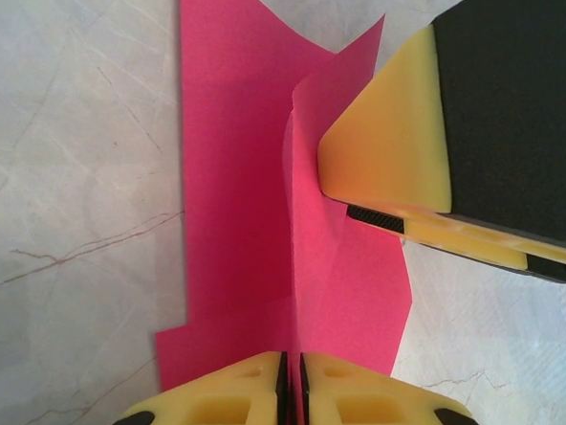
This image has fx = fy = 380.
the pink sheet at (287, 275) relative offset (hand frame): 0.001 meters left, 0.012 meters up, 0.025 meters forward.
